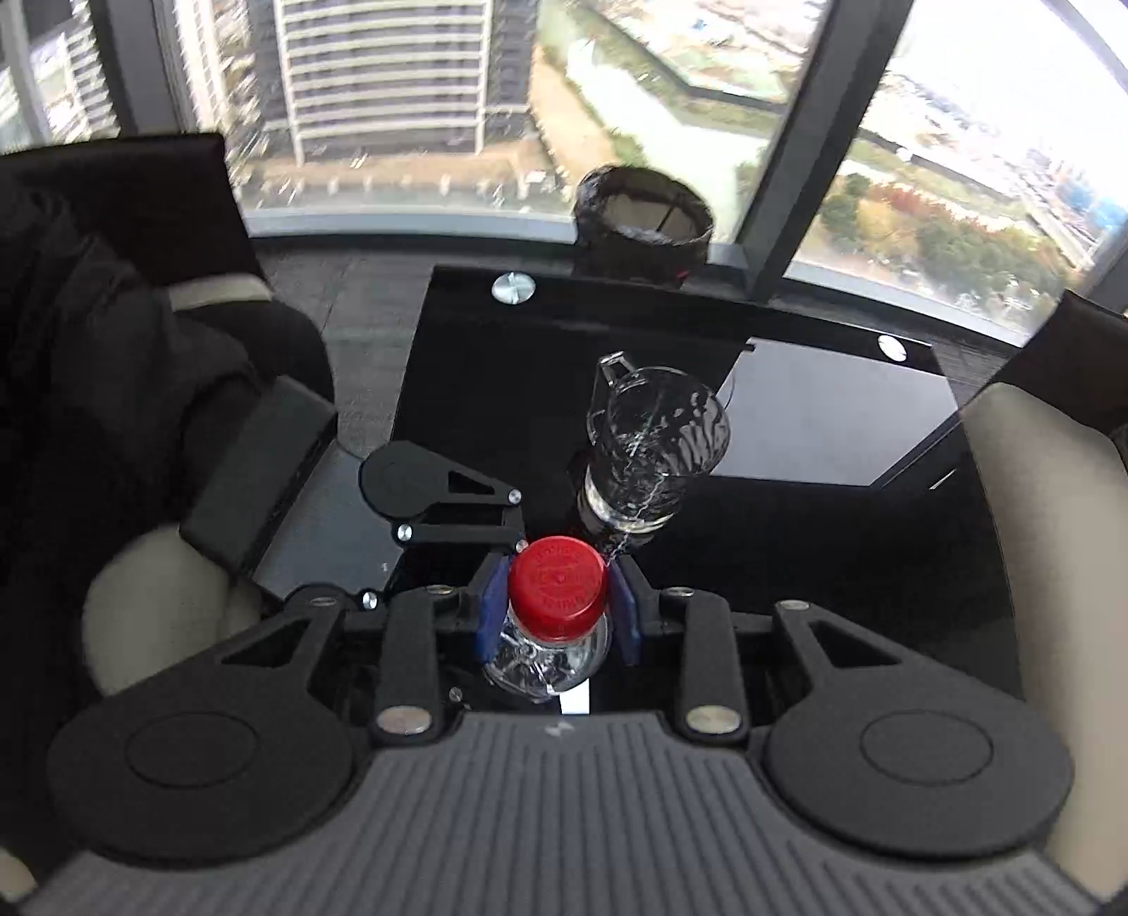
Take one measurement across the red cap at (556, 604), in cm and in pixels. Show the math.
True size ≈ 2.8 cm
Edge pixels: (556, 535), (556, 642)
Apparent size = 642 - 535 = 107 px
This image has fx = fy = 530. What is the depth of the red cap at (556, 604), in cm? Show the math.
Depth = focal length × true size / apparent size = 530 × 2.8 / 107 = 13.9 cm
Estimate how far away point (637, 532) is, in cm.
35.4
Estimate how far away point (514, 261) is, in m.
1.294
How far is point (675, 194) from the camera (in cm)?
106.4
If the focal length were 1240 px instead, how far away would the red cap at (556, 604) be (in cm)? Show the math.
Depth = focal length × true size / apparent size = 1240 × 2.8 / 107 = 32.4 cm
